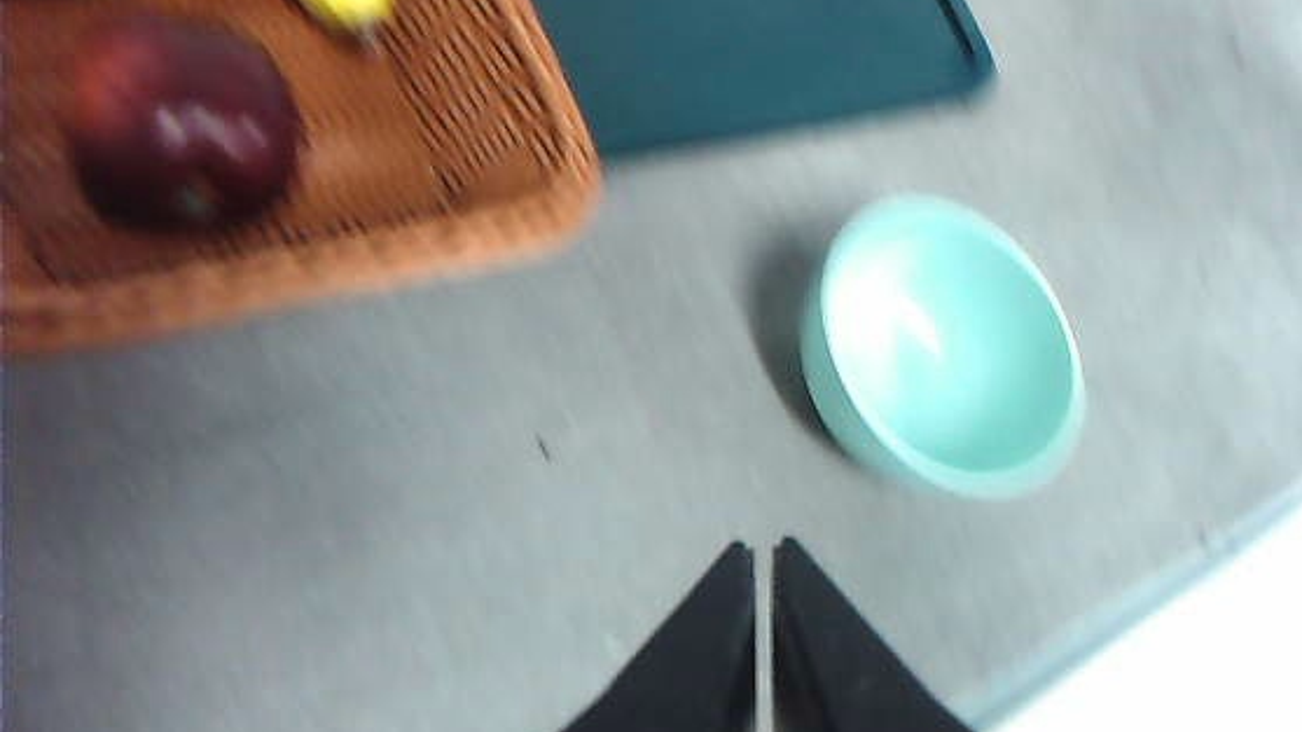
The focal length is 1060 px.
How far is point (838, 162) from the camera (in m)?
0.50
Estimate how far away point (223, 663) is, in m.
0.31
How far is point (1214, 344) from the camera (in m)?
0.57
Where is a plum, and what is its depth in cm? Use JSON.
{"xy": [181, 125], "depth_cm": 30.1}
